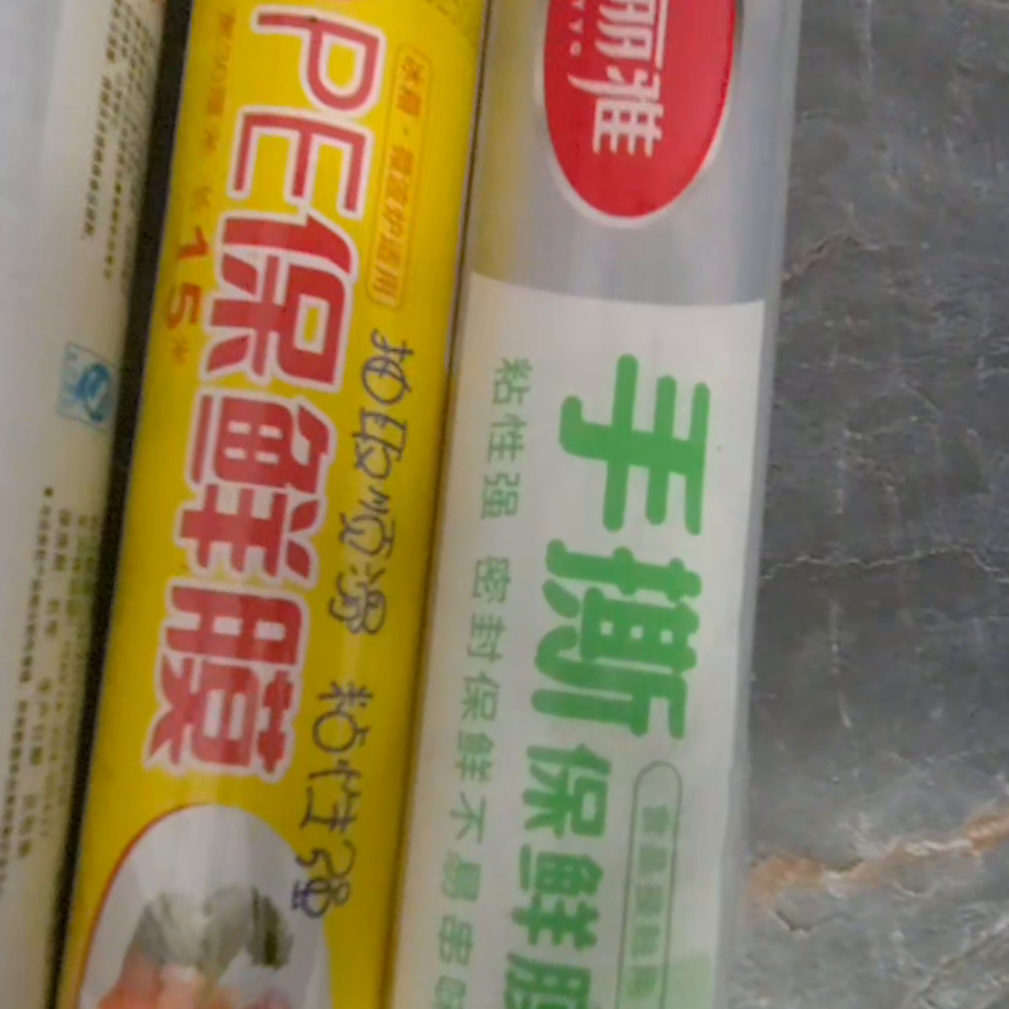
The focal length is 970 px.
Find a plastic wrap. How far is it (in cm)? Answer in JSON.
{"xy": [578, 781], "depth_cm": 12.0}
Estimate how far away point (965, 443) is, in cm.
19.2
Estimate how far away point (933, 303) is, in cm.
19.2
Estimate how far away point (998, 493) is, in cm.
19.3
